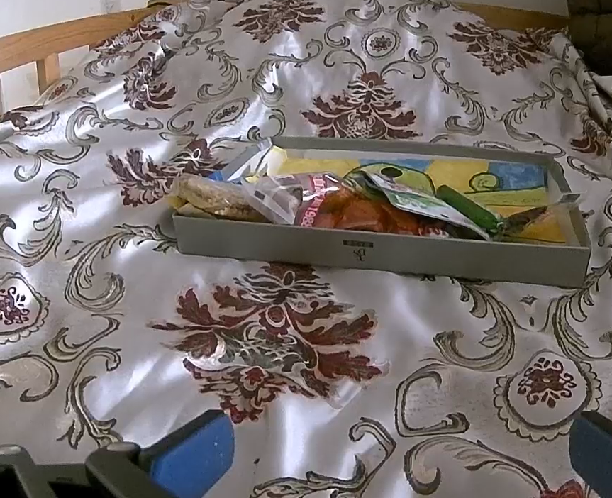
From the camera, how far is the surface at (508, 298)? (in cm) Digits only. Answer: 38.2
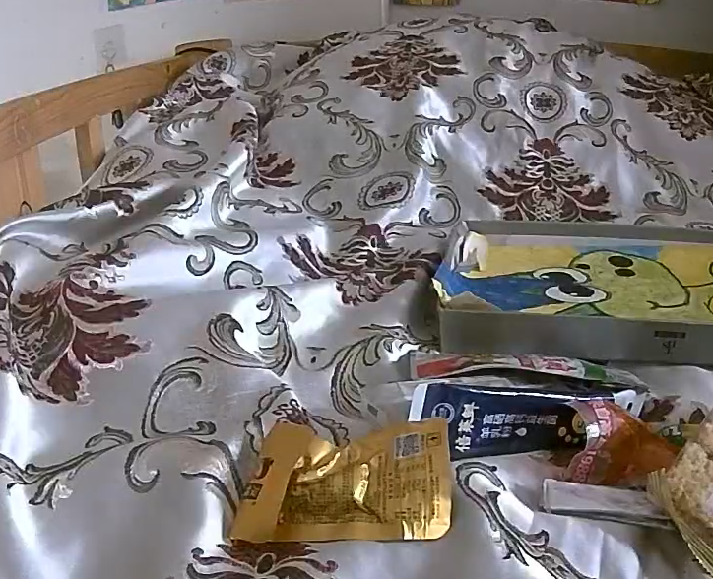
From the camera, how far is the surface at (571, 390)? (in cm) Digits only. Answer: 42.8
